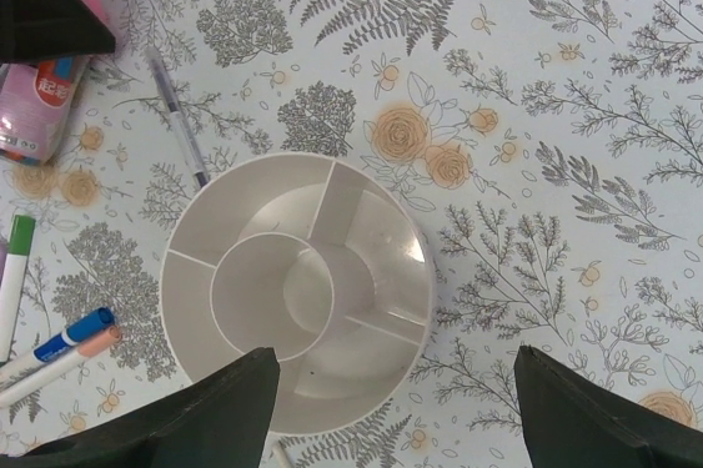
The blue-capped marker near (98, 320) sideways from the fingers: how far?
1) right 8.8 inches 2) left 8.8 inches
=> 2
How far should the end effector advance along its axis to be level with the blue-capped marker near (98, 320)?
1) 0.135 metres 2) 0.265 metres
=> 1
